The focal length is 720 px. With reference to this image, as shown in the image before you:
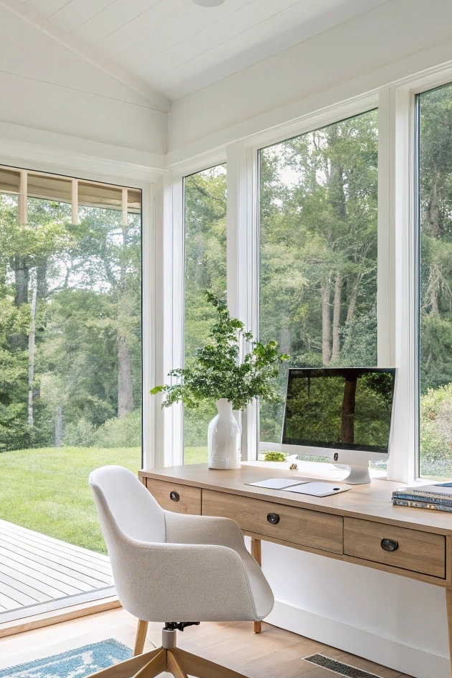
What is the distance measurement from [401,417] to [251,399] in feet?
2.23

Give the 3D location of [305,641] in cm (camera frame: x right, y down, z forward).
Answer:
(34, 130, 303)

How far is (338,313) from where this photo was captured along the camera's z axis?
123 inches

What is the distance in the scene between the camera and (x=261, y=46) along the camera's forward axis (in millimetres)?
3390

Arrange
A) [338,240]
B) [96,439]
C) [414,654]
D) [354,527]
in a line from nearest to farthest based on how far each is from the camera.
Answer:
[354,527]
[414,654]
[338,240]
[96,439]

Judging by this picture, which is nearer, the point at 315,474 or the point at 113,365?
the point at 315,474

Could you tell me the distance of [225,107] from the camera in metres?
3.66

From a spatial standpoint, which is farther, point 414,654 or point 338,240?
point 338,240

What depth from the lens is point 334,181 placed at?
3.19 meters

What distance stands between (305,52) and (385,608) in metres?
2.38

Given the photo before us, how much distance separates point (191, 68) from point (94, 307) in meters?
1.29

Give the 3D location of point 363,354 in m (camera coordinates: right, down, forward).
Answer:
(0.57, 0.06, 2.99)

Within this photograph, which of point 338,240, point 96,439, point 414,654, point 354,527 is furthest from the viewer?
point 96,439

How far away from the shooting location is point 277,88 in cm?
336

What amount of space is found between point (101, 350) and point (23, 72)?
1354mm

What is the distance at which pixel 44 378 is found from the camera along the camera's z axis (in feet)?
11.5

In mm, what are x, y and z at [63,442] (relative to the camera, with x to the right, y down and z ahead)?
(-800, 513, 3552)

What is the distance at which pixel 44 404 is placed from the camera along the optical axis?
3502mm

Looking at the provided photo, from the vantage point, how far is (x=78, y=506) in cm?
357

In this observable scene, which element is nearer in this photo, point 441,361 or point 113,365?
point 441,361

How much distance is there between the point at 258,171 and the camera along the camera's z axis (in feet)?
11.8

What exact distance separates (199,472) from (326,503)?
0.84 meters

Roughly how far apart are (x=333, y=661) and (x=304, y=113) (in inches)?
90.7
